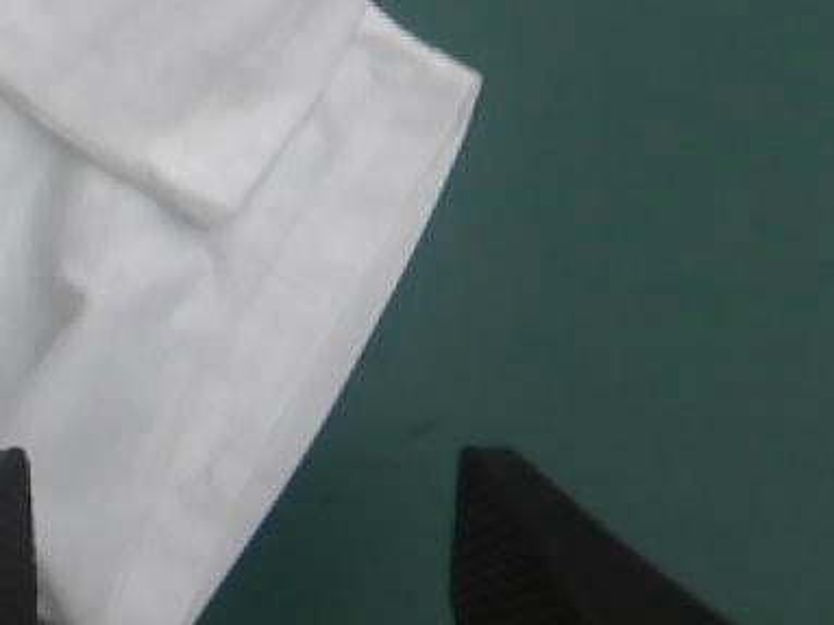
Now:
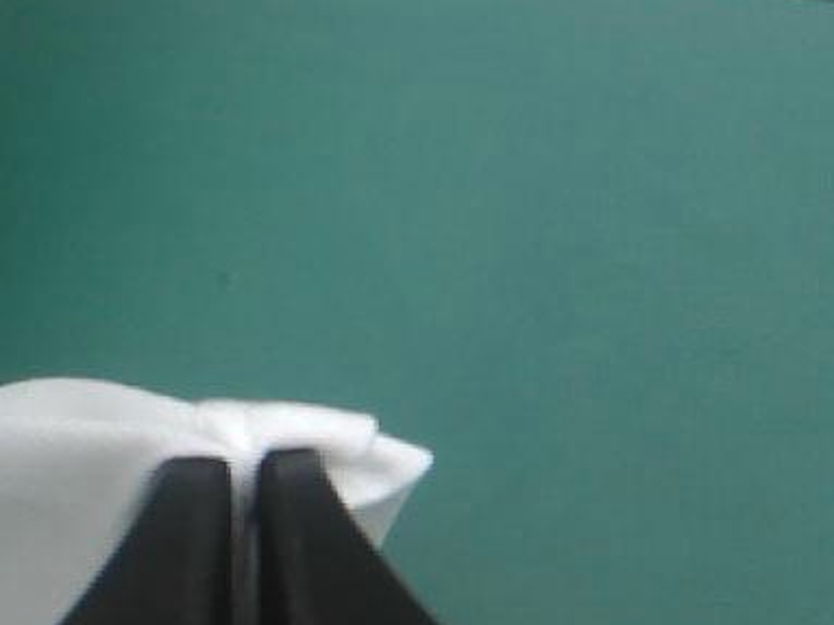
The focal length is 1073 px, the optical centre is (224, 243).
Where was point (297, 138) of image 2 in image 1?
out of view
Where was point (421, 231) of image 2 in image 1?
out of view
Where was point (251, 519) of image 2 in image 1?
on the gripper
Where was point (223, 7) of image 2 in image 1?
out of view
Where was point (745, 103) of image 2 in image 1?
out of view
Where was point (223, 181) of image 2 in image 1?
out of view
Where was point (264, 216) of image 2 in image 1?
out of view
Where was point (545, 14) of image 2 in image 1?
out of view
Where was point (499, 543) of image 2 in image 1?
out of view
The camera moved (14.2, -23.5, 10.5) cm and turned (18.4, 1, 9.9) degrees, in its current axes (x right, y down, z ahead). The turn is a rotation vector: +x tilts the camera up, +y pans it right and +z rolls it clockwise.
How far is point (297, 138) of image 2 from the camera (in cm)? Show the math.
Same point in image 1: out of view, so can't triangulate
Depth by eye ~ 35.8 cm
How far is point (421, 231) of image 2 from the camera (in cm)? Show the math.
Same point in image 1: out of view, so can't triangulate
Depth by eye ~ 33.8 cm
